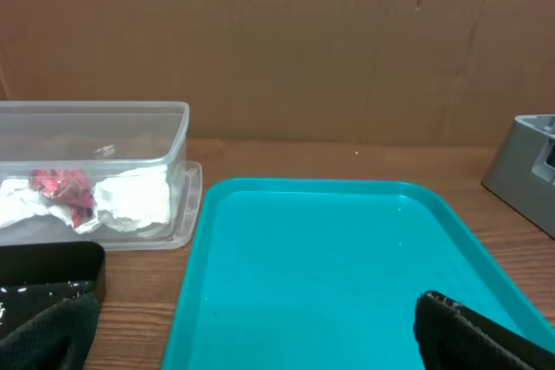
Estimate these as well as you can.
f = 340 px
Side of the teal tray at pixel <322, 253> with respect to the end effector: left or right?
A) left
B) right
B
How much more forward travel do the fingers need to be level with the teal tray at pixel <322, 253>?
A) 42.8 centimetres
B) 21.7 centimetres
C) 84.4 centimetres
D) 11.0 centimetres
B
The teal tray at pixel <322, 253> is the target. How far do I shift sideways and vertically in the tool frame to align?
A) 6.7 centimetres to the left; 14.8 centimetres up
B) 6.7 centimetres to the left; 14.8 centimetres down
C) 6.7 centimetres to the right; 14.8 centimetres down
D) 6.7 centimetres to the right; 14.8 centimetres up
C
